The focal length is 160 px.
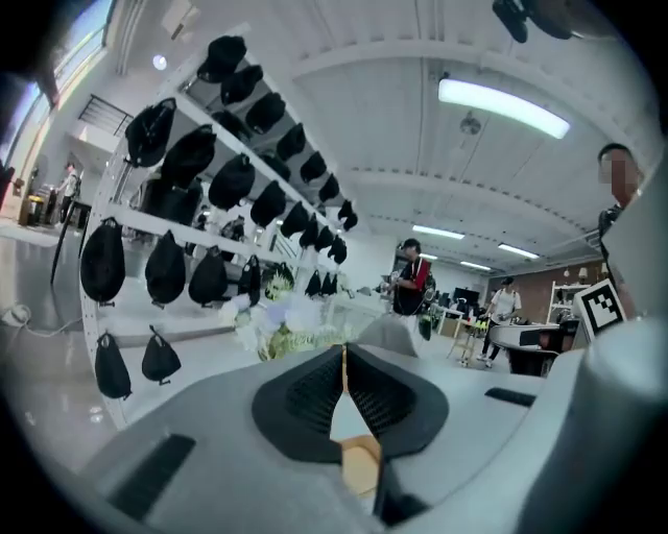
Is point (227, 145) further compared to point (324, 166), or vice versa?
point (324, 166)

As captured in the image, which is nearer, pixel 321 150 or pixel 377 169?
pixel 321 150

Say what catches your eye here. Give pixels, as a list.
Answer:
- container [359,459]

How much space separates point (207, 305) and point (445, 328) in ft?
16.08

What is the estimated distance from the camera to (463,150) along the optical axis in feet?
4.54

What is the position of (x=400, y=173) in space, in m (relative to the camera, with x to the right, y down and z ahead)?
(1.040, -1.588, 2.328)

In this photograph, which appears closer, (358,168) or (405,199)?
(358,168)

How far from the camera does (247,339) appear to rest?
7.76 inches

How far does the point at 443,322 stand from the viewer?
371.7 centimetres

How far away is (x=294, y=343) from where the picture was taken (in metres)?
0.21

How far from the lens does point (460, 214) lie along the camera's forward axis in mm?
2795

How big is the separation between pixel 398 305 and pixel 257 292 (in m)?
1.53

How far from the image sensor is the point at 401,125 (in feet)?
4.72

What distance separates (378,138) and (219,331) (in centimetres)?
286.0

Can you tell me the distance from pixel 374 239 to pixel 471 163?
3743mm

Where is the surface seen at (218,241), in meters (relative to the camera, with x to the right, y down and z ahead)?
(-0.511, -0.113, 0.577)

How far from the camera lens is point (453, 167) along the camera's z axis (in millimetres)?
1749

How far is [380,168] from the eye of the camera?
237.3 centimetres
